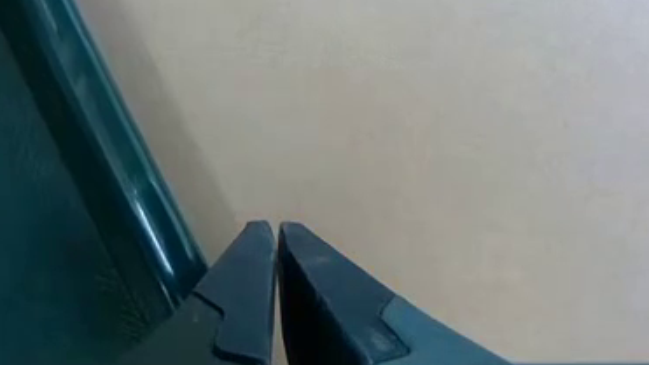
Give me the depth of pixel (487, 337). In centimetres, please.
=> 13.3 centimetres.
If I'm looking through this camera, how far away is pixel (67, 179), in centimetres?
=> 13.0 centimetres.
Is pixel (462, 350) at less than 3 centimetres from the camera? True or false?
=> False.
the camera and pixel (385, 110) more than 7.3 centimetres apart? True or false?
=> True.
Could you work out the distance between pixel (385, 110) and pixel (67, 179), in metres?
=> 0.077 metres.
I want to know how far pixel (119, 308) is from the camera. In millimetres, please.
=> 131 millimetres.
